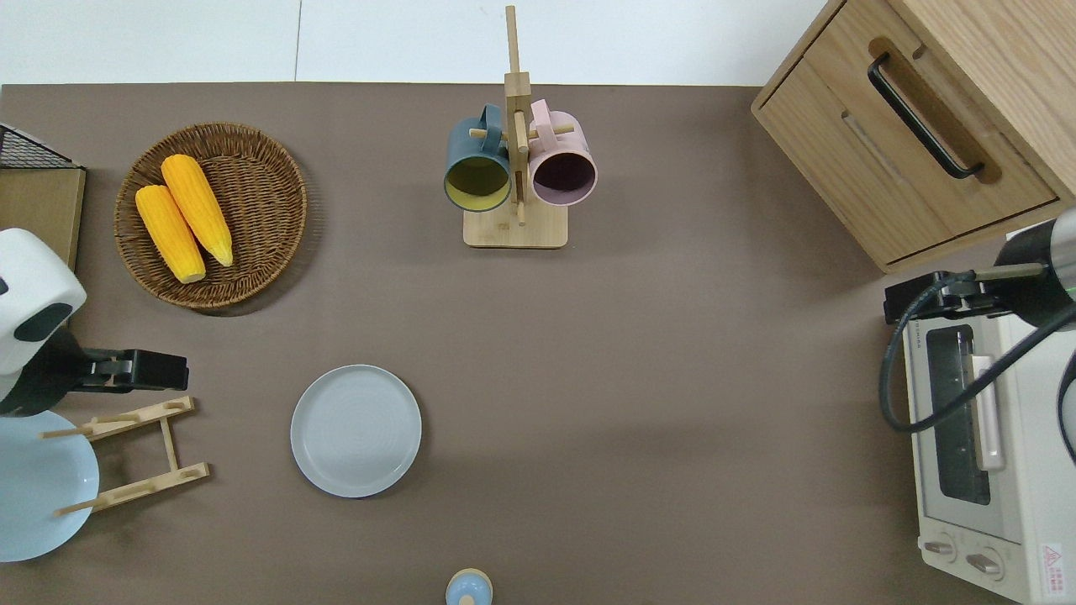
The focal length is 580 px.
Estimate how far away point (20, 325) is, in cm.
35.4
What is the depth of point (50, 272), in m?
0.368
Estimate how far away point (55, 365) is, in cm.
40.8
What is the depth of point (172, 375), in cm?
49.0
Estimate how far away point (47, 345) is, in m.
0.403
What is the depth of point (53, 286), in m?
0.365
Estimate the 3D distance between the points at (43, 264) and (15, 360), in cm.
6.2
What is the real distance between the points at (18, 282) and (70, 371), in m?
0.089
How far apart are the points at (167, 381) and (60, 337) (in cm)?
8.1
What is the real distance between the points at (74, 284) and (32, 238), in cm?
4.4
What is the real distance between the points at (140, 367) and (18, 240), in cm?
12.2
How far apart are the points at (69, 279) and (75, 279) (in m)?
0.005
